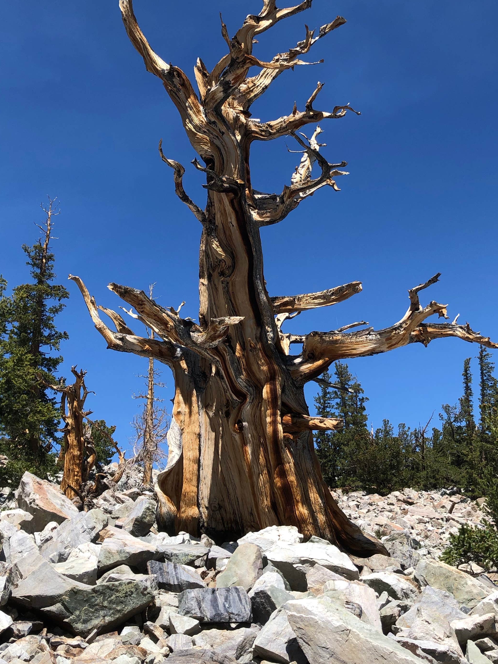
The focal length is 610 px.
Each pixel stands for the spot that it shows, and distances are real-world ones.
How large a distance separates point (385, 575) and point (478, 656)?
1.26m

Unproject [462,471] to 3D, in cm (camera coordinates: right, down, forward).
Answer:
(758, 490, 2196)

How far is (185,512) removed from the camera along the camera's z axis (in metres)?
7.42

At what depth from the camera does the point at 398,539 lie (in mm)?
8008

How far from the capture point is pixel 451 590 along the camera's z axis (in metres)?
5.65

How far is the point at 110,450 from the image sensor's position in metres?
19.2

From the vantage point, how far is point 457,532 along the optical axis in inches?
508

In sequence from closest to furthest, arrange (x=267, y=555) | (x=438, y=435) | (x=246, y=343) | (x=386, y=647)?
(x=386, y=647), (x=267, y=555), (x=246, y=343), (x=438, y=435)

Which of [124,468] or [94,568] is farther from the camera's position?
[124,468]

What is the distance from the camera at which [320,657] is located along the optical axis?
3440 mm

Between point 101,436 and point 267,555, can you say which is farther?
point 101,436

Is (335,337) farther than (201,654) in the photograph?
Yes

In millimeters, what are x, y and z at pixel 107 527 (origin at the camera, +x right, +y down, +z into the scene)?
(-1315, 1808, 5928)

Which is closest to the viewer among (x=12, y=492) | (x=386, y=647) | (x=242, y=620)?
(x=386, y=647)

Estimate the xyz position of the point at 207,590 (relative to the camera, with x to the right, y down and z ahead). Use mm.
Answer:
(-270, 1706, 4239)

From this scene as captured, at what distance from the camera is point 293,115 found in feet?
26.0

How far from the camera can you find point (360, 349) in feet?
24.3

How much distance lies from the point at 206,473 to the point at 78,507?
186 inches

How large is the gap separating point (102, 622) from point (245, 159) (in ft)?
18.6

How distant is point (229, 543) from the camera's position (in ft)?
22.5

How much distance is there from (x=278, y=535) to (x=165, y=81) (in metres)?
5.65

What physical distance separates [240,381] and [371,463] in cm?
1512

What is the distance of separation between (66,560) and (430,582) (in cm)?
327
